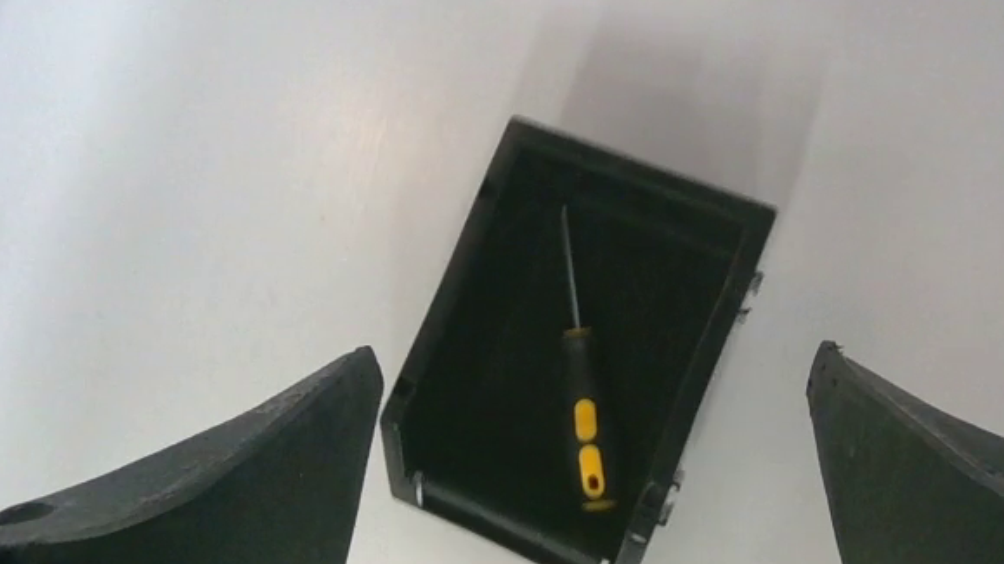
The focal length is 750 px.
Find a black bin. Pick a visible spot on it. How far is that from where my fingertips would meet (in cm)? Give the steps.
Where the fingertips would meet: pixel (594, 368), depth ≈ 14.9 cm
Black bin: pixel (449, 287), depth ≈ 30.0 cm
Forward = object depth - fingertip depth = 30.0 - 14.9 = 15.1 cm
Right of the fingertips ≈ -6.0 cm
Down from the fingertips ≈ -1.5 cm
Distance = sqrt(forward^2 + right^2 + down^2) = sqrt(15.1^2 + (-6.0)^2 + (-1.5)^2) = 16.3 cm
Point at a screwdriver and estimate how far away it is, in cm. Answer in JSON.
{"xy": [580, 410], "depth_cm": 33.8}
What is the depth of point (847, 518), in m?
0.128
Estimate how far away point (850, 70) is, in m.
0.370
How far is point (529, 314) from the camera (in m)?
0.361
